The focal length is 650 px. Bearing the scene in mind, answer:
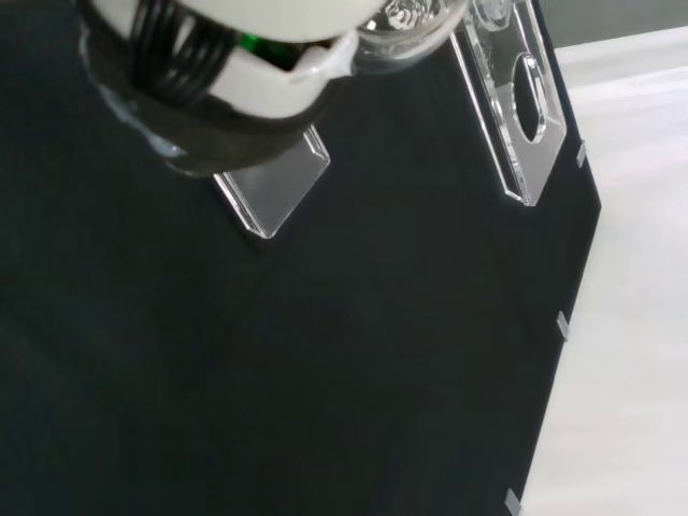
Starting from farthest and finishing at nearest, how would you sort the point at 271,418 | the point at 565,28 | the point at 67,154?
the point at 565,28, the point at 271,418, the point at 67,154

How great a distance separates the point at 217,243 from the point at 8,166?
132 mm

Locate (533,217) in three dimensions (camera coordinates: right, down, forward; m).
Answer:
(0.236, -0.053, 0.834)

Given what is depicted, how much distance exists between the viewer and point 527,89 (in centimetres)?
34.5

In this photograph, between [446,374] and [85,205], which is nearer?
[85,205]

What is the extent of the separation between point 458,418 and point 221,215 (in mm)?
363

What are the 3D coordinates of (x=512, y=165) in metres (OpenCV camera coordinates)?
(0.083, -0.047, 0.330)

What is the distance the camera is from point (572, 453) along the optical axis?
0.78 meters

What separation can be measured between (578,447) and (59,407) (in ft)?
2.09

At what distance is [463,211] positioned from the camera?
0.68 metres

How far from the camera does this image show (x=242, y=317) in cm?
42.7

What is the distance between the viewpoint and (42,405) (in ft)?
1.05

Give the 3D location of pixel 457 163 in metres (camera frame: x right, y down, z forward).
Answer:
(0.113, -0.098, 0.673)

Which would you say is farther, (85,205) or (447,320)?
(447,320)

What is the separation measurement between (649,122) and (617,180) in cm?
15.0

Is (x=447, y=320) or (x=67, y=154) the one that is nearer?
(x=67, y=154)

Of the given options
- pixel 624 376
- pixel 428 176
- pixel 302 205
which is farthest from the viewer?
pixel 624 376

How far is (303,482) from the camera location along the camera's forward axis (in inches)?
18.55

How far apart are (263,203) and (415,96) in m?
0.23

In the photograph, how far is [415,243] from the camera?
1.980ft

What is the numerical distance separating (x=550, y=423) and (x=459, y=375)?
0.23 m

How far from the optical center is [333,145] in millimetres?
509

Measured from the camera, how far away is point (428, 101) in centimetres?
62.7
